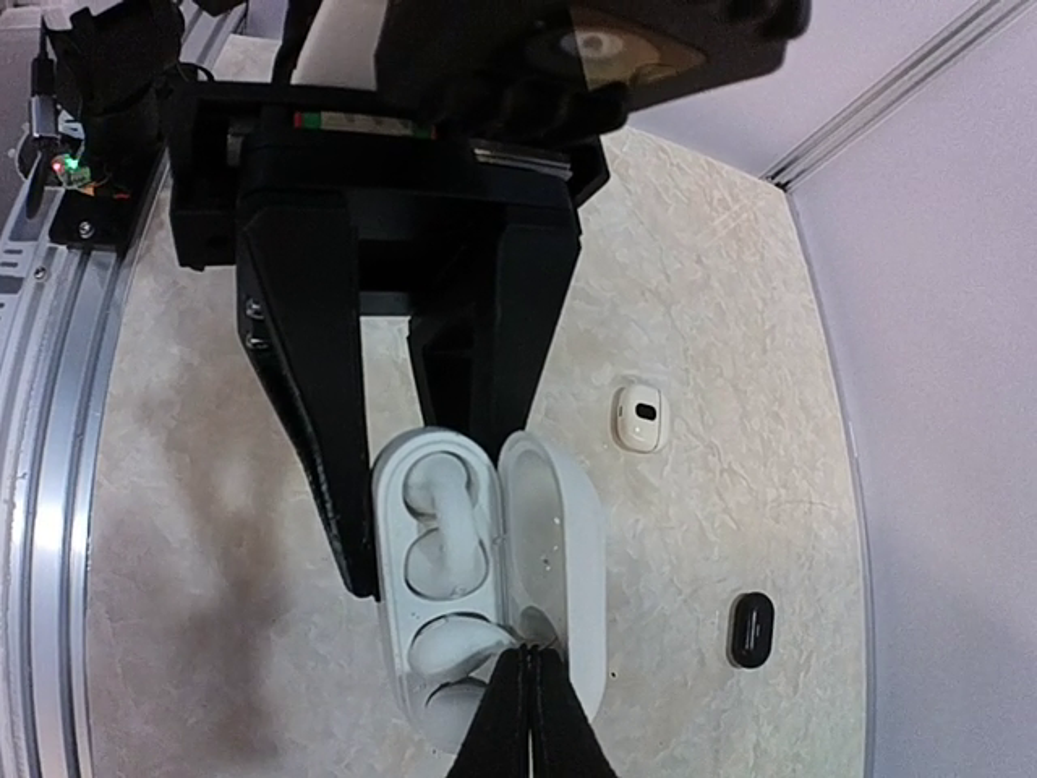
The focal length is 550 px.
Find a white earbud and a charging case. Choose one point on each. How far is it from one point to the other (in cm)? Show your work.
White earbud: pixel (448, 568), depth ≈ 9.7 cm
Charging case: pixel (538, 509), depth ≈ 9.9 cm
Difference across the image ≈ 2.0 cm
Depth difference = 9.9 − 9.7 = 0.2 cm
Total distance = √(difference across the image² + depth difference²) = √(2.0² + 0.2²) = 2.0 cm
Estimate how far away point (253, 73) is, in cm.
40.8
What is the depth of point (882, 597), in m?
0.514
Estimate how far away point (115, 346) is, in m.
0.302
